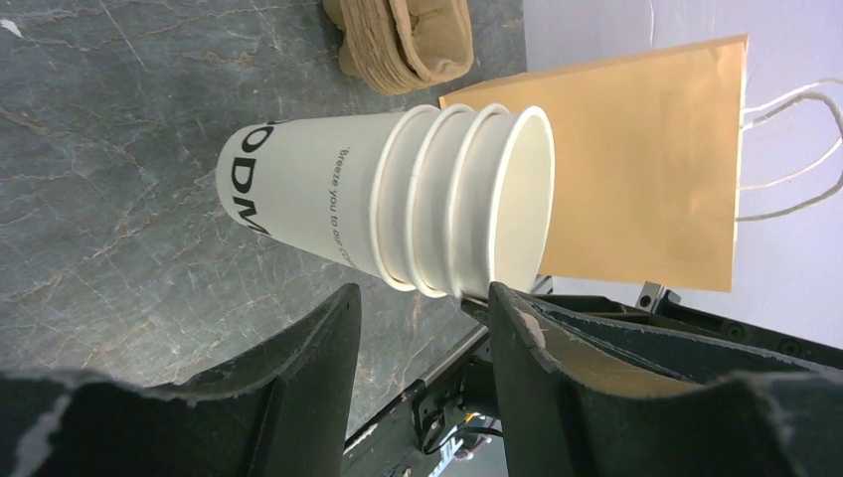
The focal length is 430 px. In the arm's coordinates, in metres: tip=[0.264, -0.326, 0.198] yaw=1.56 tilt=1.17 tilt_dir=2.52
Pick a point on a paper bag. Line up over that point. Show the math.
Paper bag: pixel (642, 109)
Going straight down, the gripper lands at: (177, 266)
Error right in the image ≈ 0.281 m
Error up in the image ≈ 0.120 m
Image right, in the arm's axes = (cos(yaw), sin(yaw)) = (cos(1.56), sin(1.56)) = (0.011, 1.000)
Image up, in the arm's axes = (-sin(yaw), cos(yaw)) = (-1.000, 0.011)
Move = error right · image right + error up · image up = 0.281 · (0.011, 1.000) + 0.120 · (-1.000, 0.011) = (-0.117, 0.282) m
Target = tip + move = (0.264, -0.326) + (-0.117, 0.282) = (0.147, -0.044) m
Length of the move = √((-0.117)² + 0.282²) = 0.305 m
Lined up before moving (within 0.02 m)? 0.305 ≥ 0.02, so no
